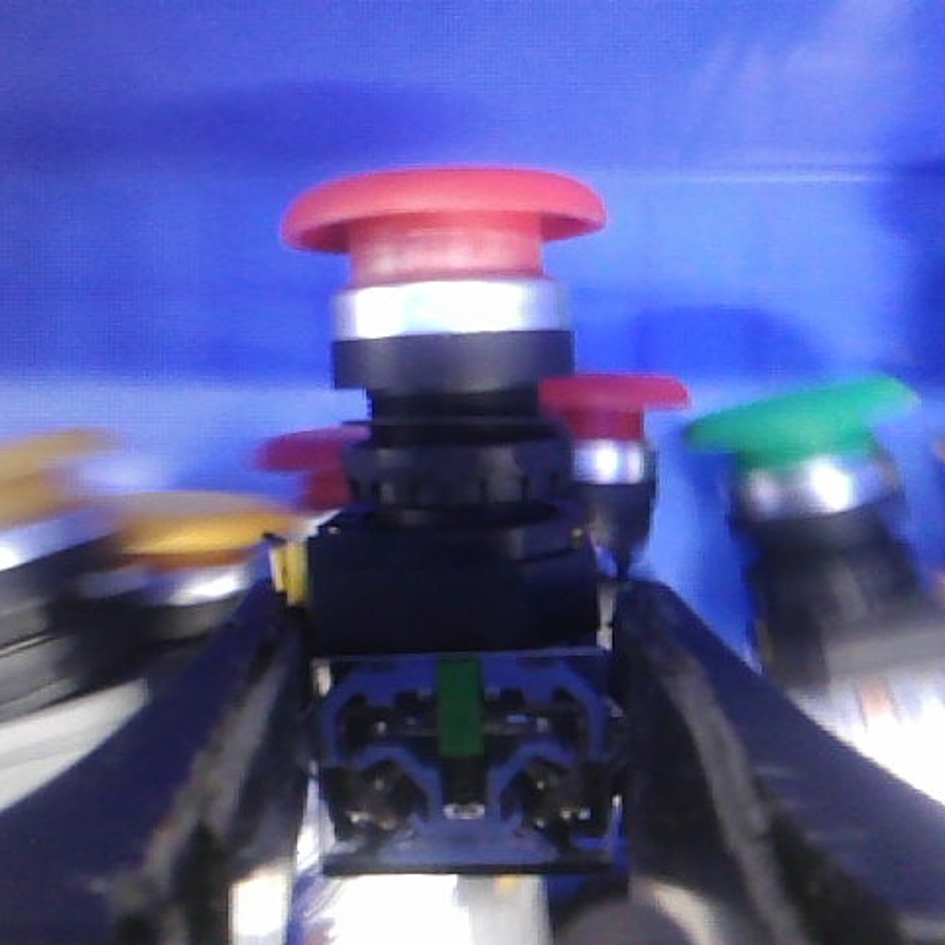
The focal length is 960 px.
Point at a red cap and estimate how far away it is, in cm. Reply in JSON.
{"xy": [441, 221], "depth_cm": 10.8}
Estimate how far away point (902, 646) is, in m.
0.177
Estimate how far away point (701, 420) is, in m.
0.184
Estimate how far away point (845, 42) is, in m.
0.147
